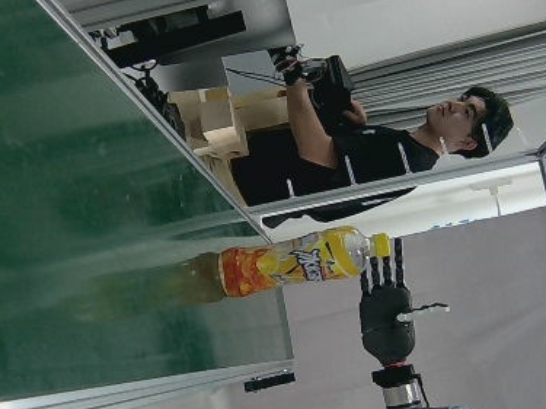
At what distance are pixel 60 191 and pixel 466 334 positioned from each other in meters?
1.497

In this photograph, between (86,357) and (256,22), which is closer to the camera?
(86,357)

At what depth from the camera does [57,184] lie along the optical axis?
404mm

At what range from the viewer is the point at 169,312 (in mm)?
593

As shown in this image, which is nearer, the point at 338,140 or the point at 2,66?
the point at 2,66

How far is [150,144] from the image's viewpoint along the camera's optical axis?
65.6cm

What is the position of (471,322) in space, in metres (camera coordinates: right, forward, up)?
(0.515, 1.725, -0.307)

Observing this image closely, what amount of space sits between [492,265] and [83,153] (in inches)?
58.54

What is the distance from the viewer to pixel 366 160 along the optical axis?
2.074 meters

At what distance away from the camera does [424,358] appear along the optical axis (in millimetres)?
1722

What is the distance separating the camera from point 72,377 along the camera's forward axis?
0.368m

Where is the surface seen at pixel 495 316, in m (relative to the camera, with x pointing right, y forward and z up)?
(0.577, 1.719, -0.290)

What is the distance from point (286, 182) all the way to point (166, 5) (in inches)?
57.88

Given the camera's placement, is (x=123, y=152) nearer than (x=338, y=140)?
Yes

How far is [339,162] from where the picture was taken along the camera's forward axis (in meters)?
2.098

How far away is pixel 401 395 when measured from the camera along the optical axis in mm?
1341

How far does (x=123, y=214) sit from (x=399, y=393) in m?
0.984

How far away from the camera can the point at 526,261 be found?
174.4 centimetres

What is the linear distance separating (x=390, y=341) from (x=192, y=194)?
0.725m

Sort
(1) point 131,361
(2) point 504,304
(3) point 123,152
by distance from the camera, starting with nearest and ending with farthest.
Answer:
(1) point 131,361, (3) point 123,152, (2) point 504,304

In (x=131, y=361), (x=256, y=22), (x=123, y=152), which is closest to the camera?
(x=131, y=361)

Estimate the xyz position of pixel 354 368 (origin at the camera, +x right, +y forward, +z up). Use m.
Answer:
(0.215, 1.745, -0.434)

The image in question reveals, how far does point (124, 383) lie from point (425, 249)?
1.448 meters
